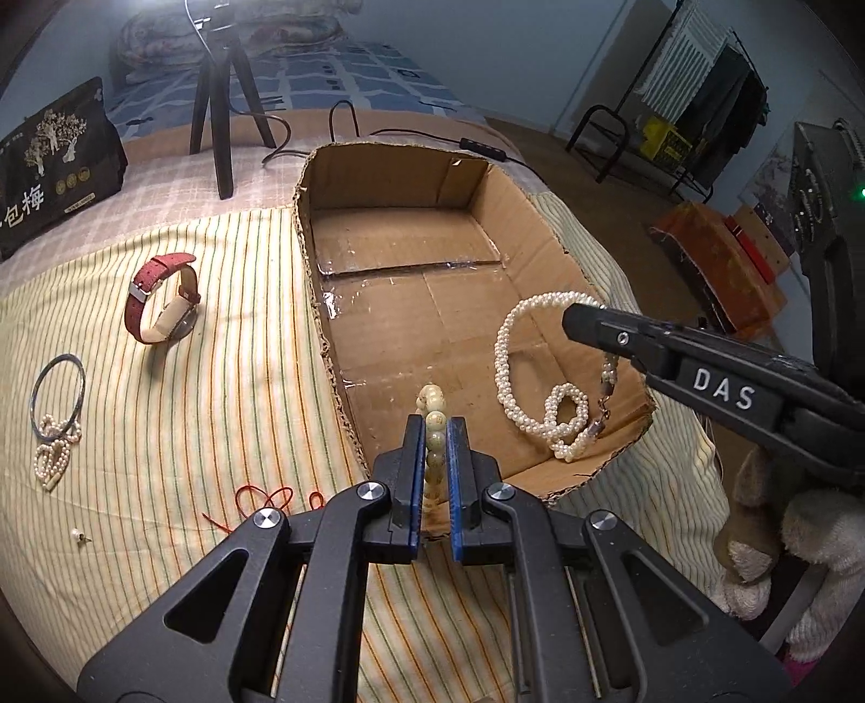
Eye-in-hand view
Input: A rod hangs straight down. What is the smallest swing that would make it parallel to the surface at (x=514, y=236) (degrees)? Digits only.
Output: 7
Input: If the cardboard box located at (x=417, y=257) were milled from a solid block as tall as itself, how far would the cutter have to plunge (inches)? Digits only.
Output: 2.2
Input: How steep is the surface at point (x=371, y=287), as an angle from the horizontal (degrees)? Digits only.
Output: 3
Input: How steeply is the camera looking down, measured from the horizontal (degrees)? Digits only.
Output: 56
